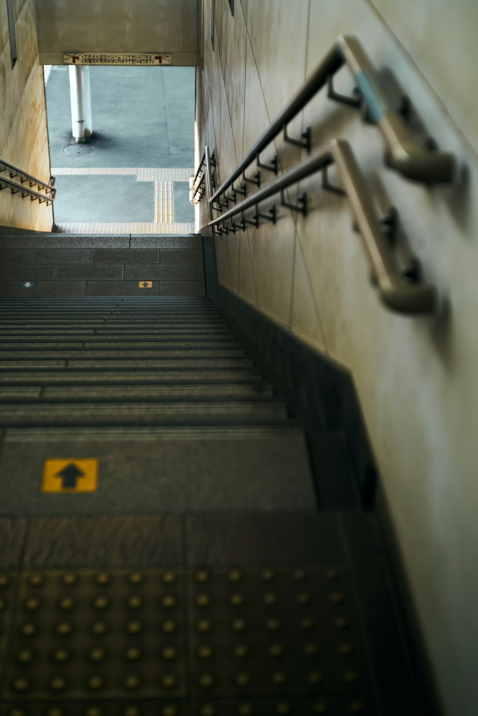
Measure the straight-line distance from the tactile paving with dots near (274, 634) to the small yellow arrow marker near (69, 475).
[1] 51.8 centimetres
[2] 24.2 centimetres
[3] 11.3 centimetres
[1] 51.8 centimetres
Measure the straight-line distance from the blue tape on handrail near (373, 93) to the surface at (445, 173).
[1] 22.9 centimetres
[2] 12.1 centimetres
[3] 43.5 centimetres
[1] 22.9 centimetres
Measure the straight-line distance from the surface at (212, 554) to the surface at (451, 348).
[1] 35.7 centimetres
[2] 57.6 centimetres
[2] 57.6 centimetres
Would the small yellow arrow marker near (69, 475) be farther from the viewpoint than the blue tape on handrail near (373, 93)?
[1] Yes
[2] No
[1] Yes
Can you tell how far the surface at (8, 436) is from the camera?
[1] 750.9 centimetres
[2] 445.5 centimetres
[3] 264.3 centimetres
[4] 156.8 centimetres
[4] 156.8 centimetres
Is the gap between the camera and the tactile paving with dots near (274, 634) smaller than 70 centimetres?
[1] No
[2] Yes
[1] No
